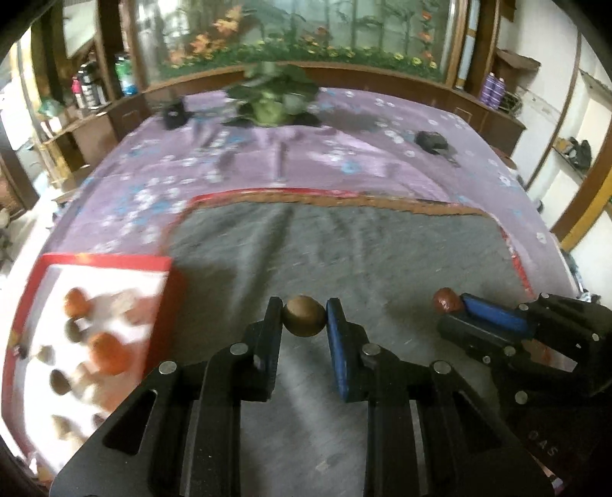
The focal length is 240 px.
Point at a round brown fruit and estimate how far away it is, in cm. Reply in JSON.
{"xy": [304, 315], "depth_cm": 10.7}
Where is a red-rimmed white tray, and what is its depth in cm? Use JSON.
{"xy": [111, 264], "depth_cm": 17.3}
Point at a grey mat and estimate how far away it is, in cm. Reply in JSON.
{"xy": [344, 249], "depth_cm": 20.7}
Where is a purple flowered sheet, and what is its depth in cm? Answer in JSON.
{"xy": [363, 153], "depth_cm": 28.6}
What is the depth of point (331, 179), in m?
0.267
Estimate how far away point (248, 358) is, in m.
0.075
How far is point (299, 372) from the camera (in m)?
0.143
